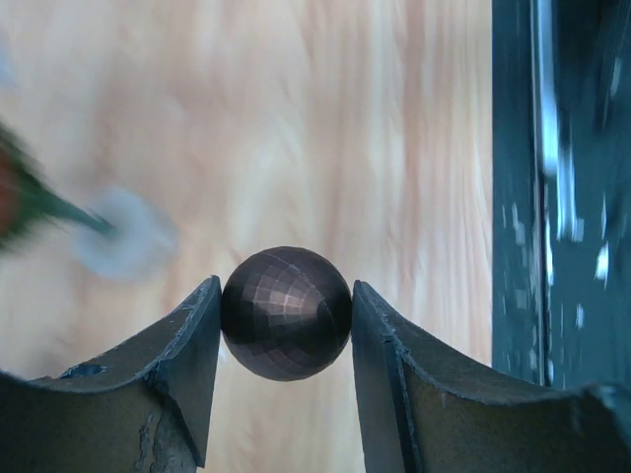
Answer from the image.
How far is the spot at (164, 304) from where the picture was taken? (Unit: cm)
37 cm.
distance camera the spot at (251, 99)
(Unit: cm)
41 cm.
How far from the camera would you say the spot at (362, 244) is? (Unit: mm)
355 mm.
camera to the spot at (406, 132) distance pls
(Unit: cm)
37 cm.
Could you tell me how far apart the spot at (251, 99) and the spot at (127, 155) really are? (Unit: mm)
139 mm.
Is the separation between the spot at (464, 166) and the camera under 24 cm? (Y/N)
N.
